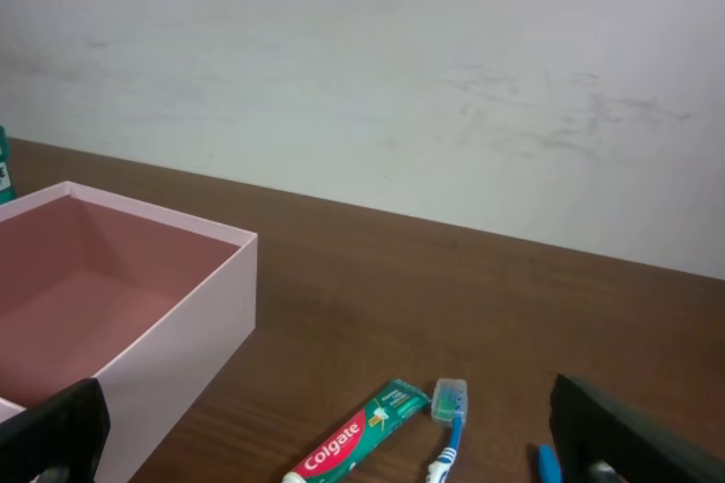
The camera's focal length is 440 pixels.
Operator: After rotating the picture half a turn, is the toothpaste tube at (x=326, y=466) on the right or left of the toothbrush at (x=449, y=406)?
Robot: Right
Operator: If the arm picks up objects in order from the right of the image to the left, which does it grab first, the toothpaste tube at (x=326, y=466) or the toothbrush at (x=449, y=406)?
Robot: The toothbrush
